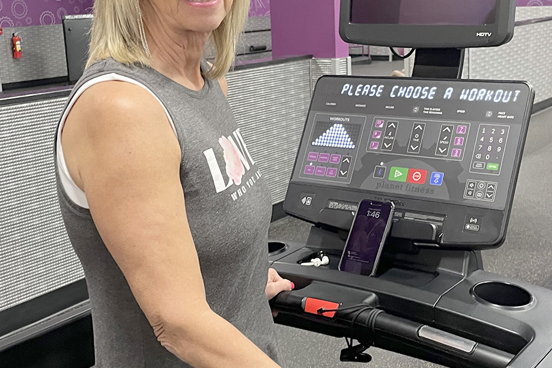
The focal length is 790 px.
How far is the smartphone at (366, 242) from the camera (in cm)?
154.6
